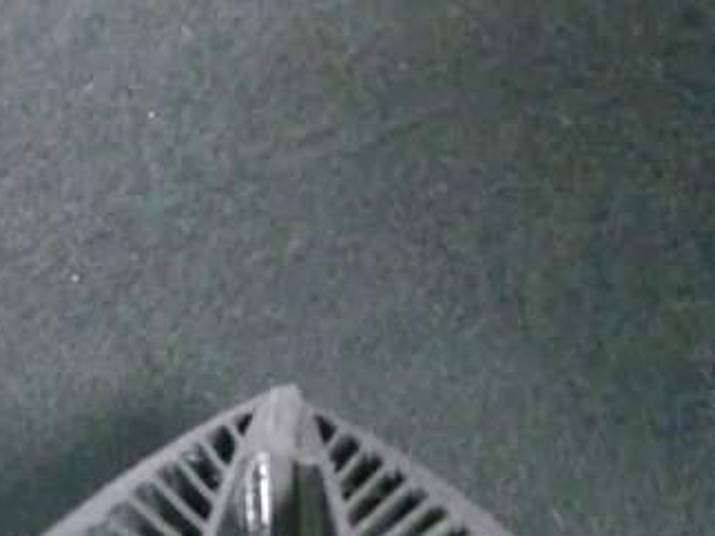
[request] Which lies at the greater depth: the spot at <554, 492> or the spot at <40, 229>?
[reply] Farther: the spot at <40, 229>
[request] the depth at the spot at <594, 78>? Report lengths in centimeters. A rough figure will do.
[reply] I'd say 17 cm.
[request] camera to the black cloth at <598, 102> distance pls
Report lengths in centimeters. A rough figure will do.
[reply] About 17 cm from the camera.
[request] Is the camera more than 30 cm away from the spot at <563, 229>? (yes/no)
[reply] no
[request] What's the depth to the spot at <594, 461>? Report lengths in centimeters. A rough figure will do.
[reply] The camera is 15 cm from the spot at <594, 461>.
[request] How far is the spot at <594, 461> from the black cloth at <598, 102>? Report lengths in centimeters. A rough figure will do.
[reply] Around 6 cm.
